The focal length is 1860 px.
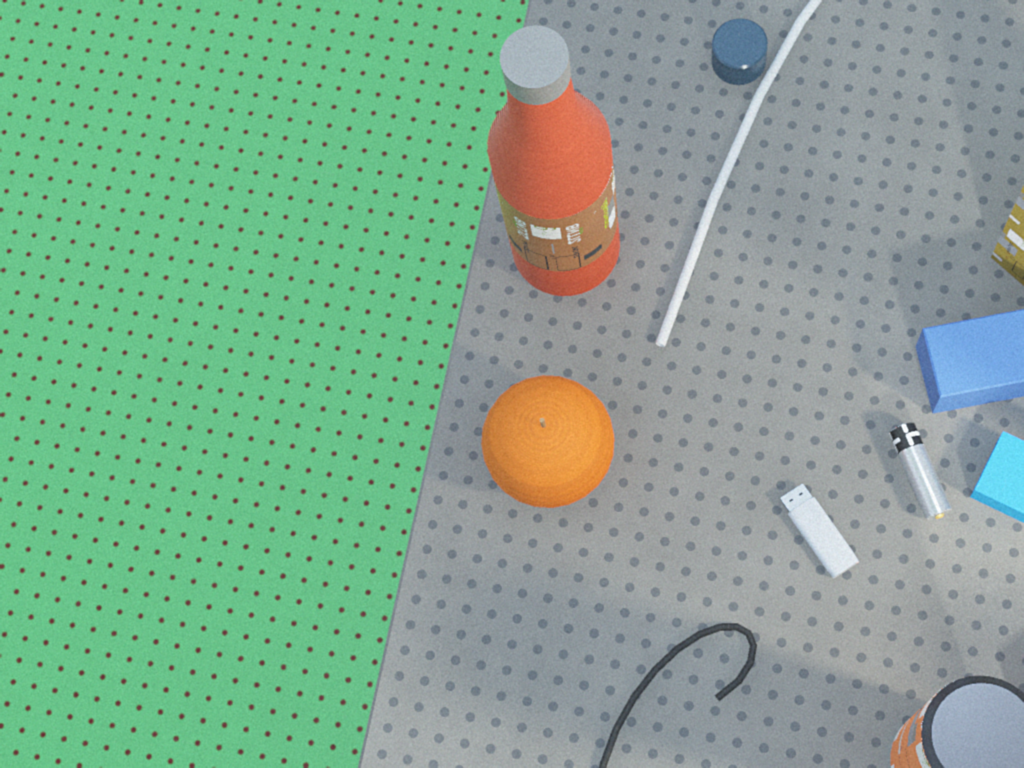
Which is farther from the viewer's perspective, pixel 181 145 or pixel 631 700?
pixel 181 145

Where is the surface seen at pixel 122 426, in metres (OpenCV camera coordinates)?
(-0.363, 0.040, 1.732)

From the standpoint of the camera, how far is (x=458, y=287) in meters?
1.742

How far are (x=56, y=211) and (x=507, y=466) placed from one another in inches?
38.90

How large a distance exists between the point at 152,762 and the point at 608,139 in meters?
0.947

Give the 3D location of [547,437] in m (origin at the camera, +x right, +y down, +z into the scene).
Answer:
(0.018, 0.027, 0.933)

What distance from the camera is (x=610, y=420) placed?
3.149 ft

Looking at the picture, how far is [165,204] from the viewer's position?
1793 millimetres

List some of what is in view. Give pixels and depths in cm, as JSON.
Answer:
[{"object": "bottle", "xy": [553, 169], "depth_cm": 87.1}, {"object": "battery", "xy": [920, 471], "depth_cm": 96.1}]

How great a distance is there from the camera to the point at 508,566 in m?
0.980

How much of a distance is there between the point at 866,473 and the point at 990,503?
65mm

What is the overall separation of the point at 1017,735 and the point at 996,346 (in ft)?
0.763

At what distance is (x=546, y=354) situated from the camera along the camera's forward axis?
1012 mm

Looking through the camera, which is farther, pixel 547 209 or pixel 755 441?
pixel 755 441

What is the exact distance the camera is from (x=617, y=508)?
98.4cm

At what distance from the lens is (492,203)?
1.040 meters

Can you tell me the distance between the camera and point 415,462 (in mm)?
1697

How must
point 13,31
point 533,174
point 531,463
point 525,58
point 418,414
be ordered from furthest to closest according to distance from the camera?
point 13,31 > point 418,414 > point 531,463 > point 533,174 > point 525,58
